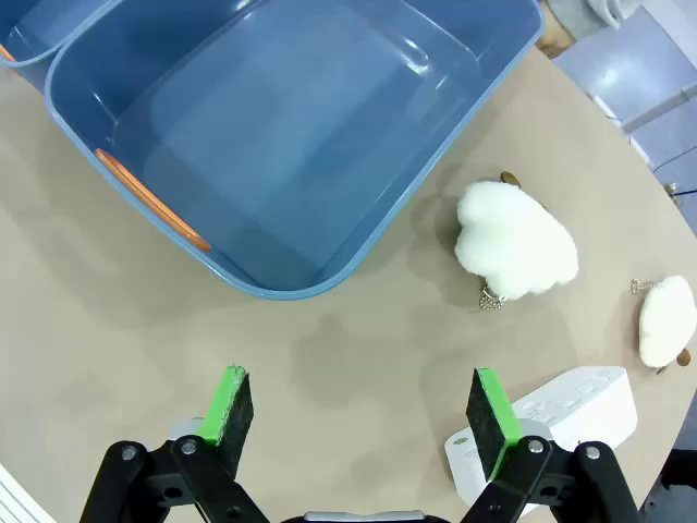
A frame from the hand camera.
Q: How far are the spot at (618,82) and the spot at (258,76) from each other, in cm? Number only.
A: 176.1
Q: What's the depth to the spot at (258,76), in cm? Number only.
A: 26.0
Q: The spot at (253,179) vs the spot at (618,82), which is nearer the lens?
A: spot at (253,179)
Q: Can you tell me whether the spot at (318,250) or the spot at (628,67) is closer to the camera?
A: spot at (318,250)
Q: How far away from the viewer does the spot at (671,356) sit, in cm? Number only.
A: 26.8
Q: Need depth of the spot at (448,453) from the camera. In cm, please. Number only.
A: 23.9
